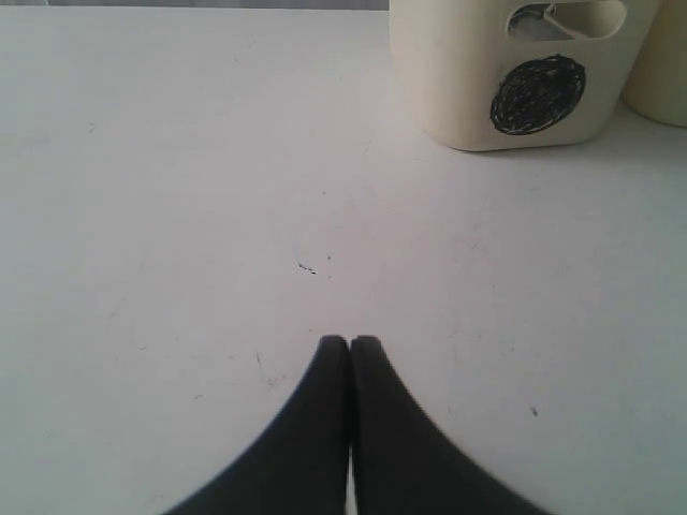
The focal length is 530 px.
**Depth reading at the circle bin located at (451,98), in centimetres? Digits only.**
38.6

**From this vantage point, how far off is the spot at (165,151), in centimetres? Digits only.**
43.3

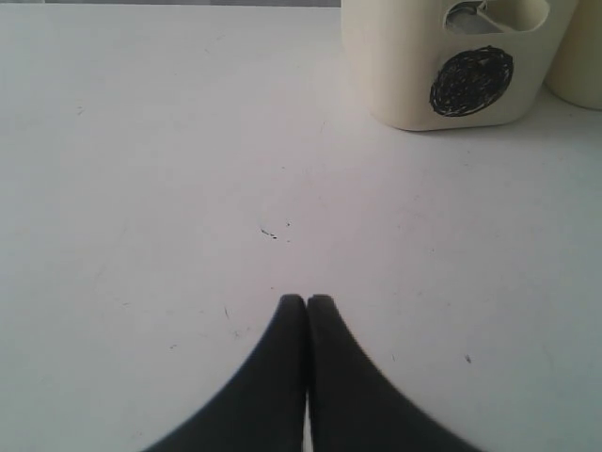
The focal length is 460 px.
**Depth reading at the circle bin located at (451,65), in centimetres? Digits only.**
36.2

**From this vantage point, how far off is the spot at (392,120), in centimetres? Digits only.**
41.5

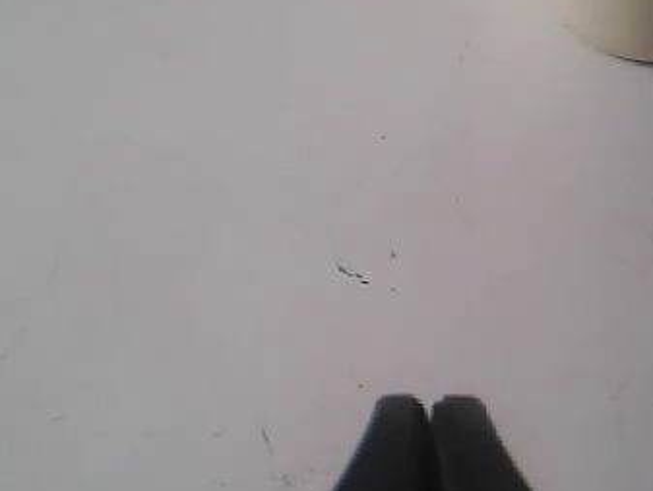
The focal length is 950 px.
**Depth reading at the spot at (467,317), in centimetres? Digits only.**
30.8

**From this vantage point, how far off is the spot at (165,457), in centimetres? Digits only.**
27.9

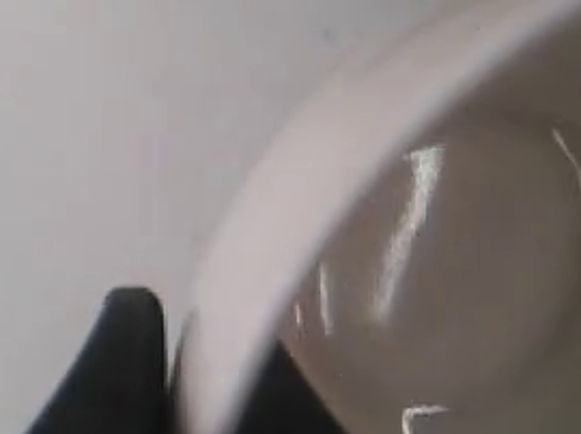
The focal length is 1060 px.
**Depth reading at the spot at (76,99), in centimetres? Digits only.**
27.5

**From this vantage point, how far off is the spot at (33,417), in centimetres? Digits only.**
27.3

